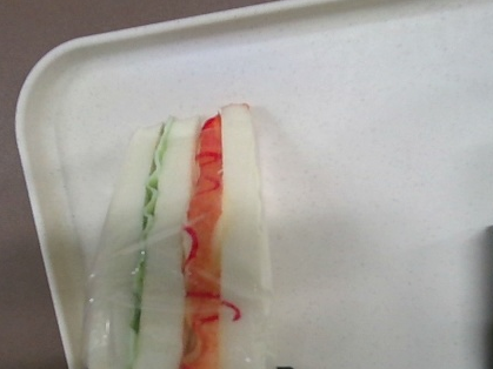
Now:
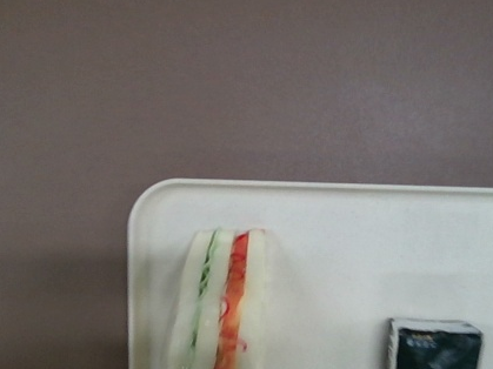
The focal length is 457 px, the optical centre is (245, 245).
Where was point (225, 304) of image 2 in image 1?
[190, 240]
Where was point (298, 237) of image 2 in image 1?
[309, 110]
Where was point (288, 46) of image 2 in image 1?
out of view
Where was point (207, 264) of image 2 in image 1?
[154, 176]
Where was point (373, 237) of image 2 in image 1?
[444, 85]
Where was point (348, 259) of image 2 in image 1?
[405, 132]
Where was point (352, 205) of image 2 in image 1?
[397, 31]
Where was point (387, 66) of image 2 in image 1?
out of view
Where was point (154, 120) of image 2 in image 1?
out of view
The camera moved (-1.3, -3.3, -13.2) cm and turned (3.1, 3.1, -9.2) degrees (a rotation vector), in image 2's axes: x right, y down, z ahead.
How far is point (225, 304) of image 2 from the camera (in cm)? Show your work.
In image 1: (190, 240)
Lens distortion: small
With the camera's turn undone = (190, 240) rotated by (-3.1, -3.1, 9.2) degrees = (164, 254)
Parallax in x = 164 − 225 = -61 px
Pixels from centre = 164 − 245 = -81 px
Depth = (focal length × move right − pixels from centre × move ahead) / parallax = (457 × (-1.3) − (-81) × (-13.2)) / (-61) = (-594.1 − 1069.2) / (-61) = -1663.3 / (-61) = 27.3 cm
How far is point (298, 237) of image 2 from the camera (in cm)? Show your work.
In image 1: (309, 110)
Lens distortion: small
With the camera's turn undone = (309, 110) rotated by (-3.1, -3.1, 9.2) degrees = (302, 147)
Parallax in y = 147 − 237 = -90 px
Pixels from centre = 147 − 245 = -98 px
Depth = (focal length × move down − pixels from centre × move ahead) / parallax = (457 × (-3.3) − (-98) × (-13.2)) / (-90) = (-1508.1 − 1293.6) / (-90) = -2801.7 / (-90) = 31.1 cm
